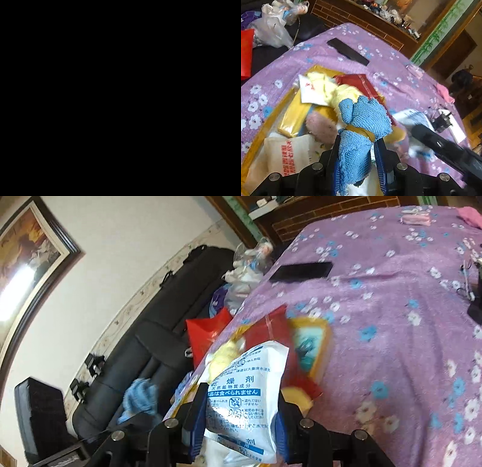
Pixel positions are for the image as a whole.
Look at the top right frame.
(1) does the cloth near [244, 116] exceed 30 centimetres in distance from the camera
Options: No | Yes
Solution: No
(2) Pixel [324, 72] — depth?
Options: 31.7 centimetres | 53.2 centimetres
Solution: 31.7 centimetres
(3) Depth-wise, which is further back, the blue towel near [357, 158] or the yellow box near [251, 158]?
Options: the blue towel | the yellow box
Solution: the yellow box
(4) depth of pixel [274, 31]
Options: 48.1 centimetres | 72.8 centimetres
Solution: 72.8 centimetres
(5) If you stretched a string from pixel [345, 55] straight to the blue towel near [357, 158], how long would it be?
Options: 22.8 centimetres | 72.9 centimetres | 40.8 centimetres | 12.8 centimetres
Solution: 40.8 centimetres
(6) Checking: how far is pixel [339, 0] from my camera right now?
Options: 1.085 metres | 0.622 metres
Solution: 1.085 metres
